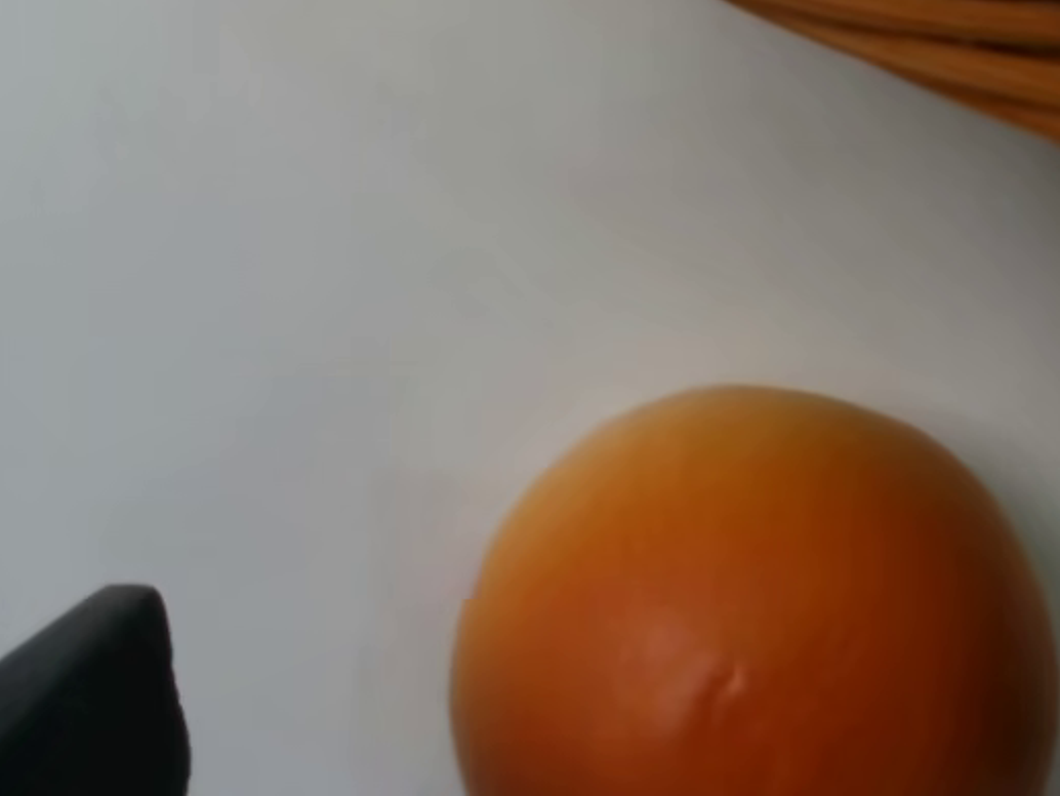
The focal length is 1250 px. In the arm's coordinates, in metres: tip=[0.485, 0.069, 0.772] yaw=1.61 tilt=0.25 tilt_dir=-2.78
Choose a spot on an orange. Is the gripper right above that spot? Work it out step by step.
Orange: pixel (757, 595)
Spot straight below the gripper: (644, 594)
Gap right in the picture ≈ 0.011 m
Gap up in the picture ≈ 0.002 m
Picture right, in the arm's axes = (cos(yaw), sin(yaw)) = (cos(1.61), sin(1.61)) = (-0.039, 0.999)
Picture up, in the arm's axes = (-sin(yaw), cos(yaw)) = (-0.999, -0.039)
Move = gap right × picture right + gap up × picture up = 0.011 × (-0.039, 0.999) + 0.002 × (-0.999, -0.039) = (-0.002, 0.011) m
Target = tip + move = (0.485, 0.069) + (-0.002, 0.011) = (0.483, 0.080) m
Distance to move = √((-0.002)² + 0.011²) = 0.011 m
Lined up (within 0.02 m)? 0.011 < 0.02, so yes
